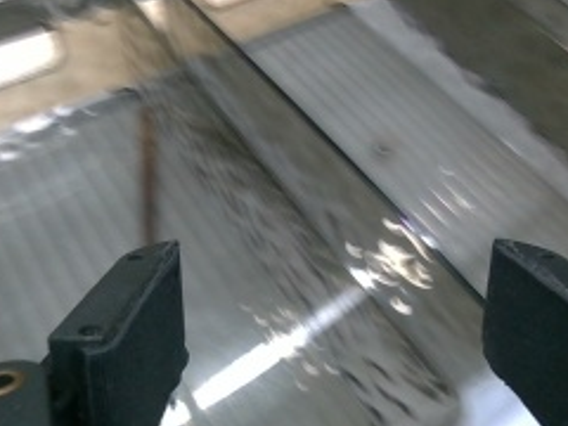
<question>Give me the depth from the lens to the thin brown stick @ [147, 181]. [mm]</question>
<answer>284</answer>
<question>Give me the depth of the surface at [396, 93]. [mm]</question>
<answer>344</answer>
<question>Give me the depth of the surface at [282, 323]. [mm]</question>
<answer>245</answer>
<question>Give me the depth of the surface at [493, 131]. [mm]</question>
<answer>328</answer>
